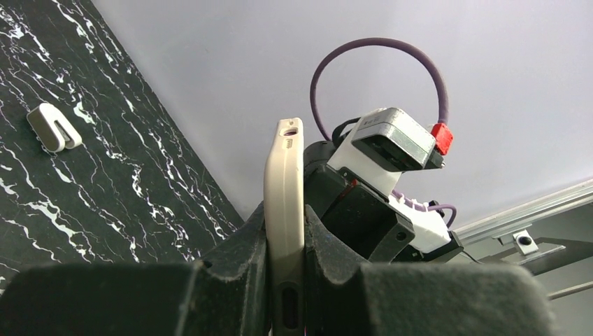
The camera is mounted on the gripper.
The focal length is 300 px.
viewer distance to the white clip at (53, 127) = 40.3cm
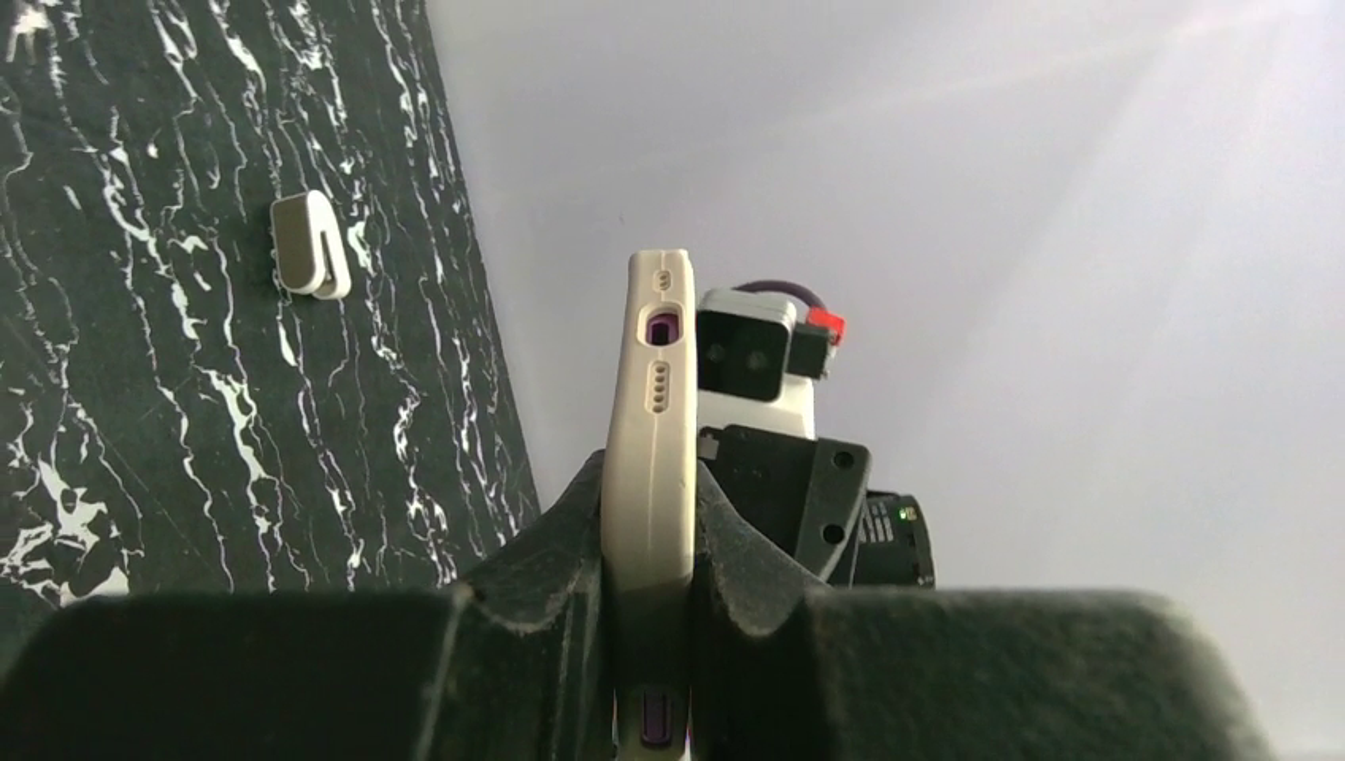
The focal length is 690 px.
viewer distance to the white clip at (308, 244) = 41.6cm
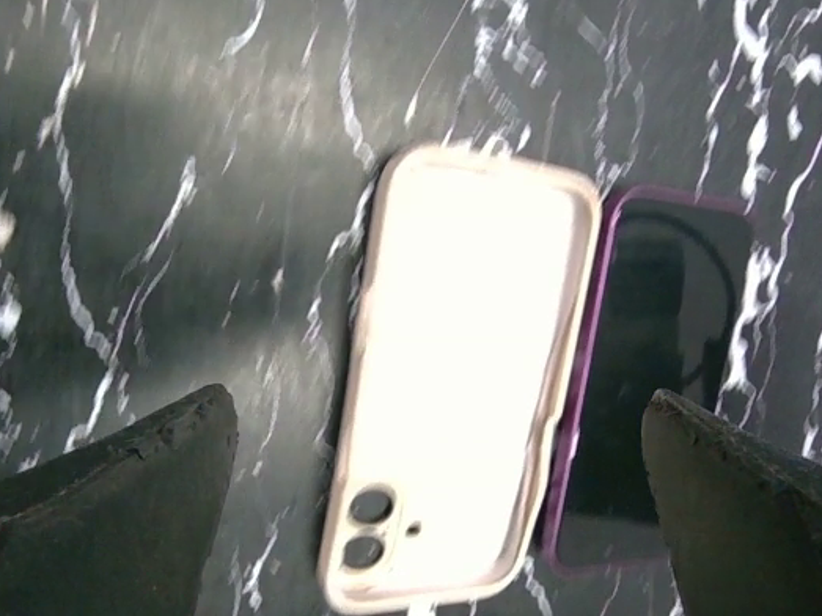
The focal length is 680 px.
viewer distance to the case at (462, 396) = 22.7cm
